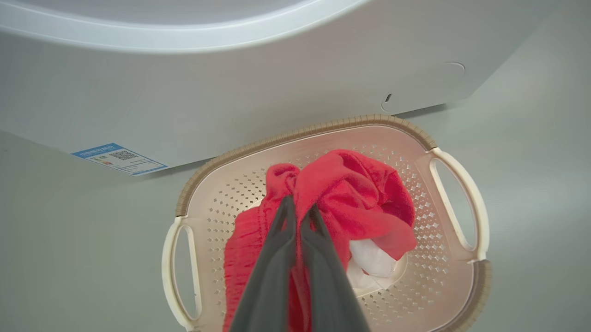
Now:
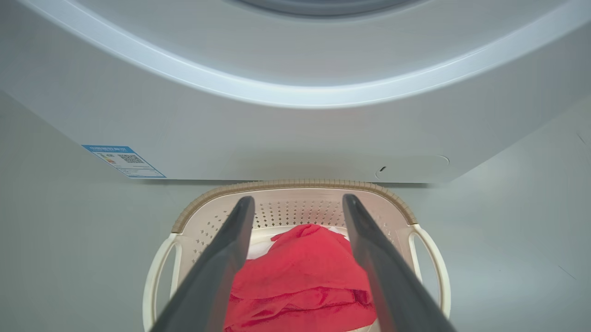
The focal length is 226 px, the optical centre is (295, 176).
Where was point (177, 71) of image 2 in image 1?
[115, 39]
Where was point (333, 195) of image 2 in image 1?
[335, 140]
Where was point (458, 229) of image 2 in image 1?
[489, 147]
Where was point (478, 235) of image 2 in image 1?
[513, 149]
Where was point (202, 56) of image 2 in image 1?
[132, 11]
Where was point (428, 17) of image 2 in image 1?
out of view
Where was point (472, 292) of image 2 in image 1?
[513, 211]
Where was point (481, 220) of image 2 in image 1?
[514, 132]
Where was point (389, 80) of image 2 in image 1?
out of view
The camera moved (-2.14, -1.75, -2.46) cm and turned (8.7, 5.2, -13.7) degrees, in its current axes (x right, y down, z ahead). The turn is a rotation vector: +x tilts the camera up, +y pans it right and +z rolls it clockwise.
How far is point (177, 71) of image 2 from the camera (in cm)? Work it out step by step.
Match in image 1: (115, 39)
Lens distortion: too large to triangulate
Estimated depth ≈ 18.2 cm
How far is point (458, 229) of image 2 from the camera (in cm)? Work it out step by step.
Match in image 1: (489, 147)
Lens distortion: small
Without the rotation = (489, 147) rotated by (-8.7, -5.2, 13.7) degrees = (454, 223)
Parallax in y = 223 − 229 = -6 px, too small to triangulate
Estimated depth ≈ 42.2 cm
